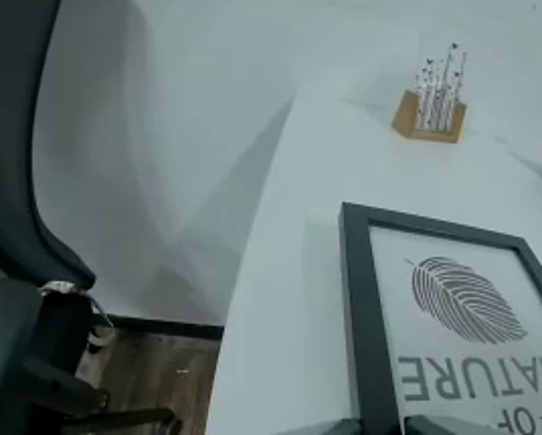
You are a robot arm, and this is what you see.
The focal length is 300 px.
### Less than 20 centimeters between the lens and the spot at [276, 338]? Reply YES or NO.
YES

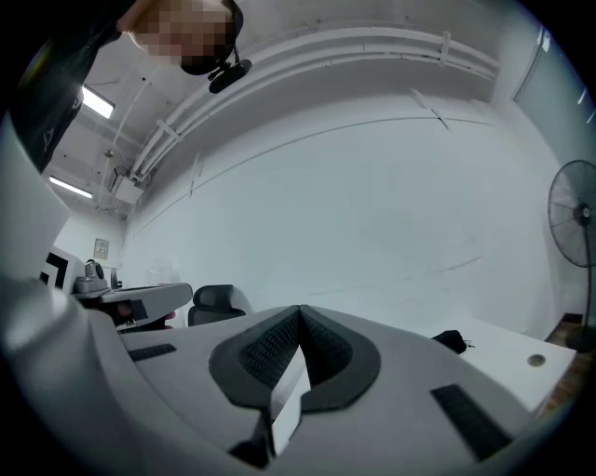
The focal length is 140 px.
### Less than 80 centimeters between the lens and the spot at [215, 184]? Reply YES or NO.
NO

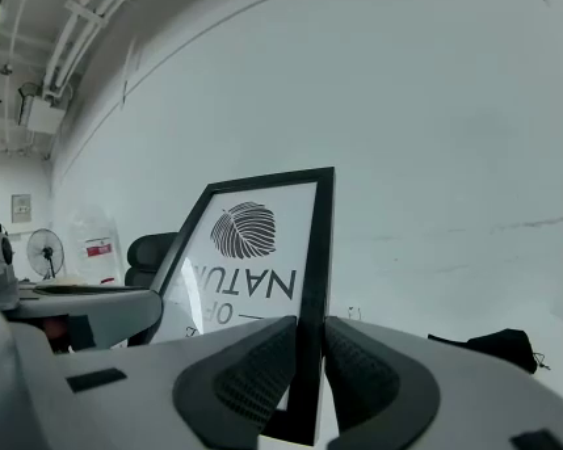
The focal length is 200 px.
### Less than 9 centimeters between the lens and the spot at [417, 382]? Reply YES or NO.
YES

